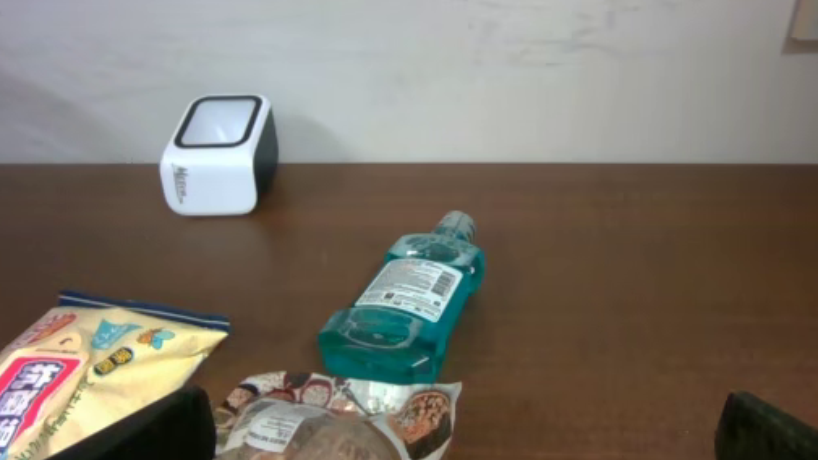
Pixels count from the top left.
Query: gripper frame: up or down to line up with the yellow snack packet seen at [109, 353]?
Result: down
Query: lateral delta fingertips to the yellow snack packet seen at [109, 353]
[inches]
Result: left: 8 inches
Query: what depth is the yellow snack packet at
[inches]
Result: approximately 12 inches
